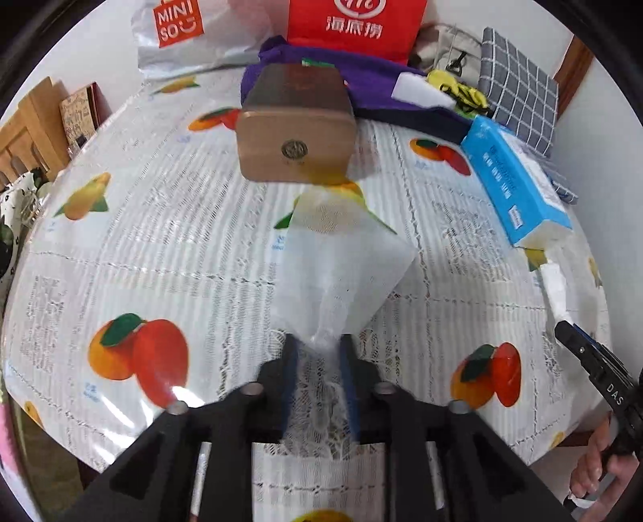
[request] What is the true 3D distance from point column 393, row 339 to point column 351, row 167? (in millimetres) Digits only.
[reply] 146
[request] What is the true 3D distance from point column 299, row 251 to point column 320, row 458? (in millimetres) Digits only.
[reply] 126
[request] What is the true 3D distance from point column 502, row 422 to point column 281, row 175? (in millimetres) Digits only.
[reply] 258
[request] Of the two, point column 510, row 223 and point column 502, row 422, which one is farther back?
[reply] point column 510, row 223
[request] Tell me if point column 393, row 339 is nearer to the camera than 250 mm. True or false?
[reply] true
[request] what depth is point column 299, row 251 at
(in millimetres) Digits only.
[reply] 157
